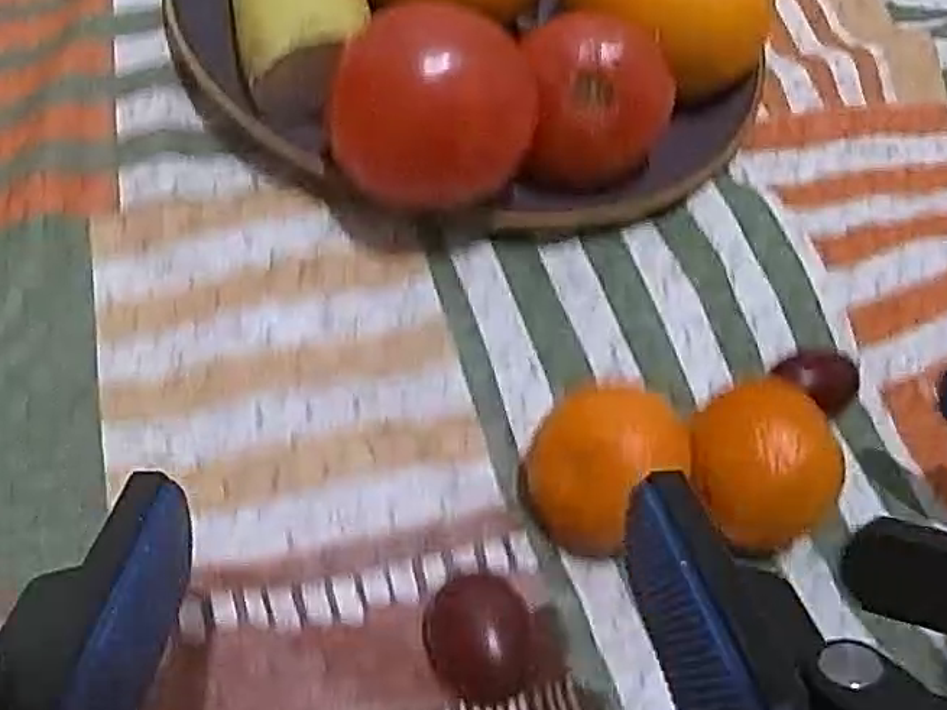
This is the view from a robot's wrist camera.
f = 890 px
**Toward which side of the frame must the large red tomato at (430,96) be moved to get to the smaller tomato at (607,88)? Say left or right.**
Right

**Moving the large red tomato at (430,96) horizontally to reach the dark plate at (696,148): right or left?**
Right

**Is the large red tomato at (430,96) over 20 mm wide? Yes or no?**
Yes

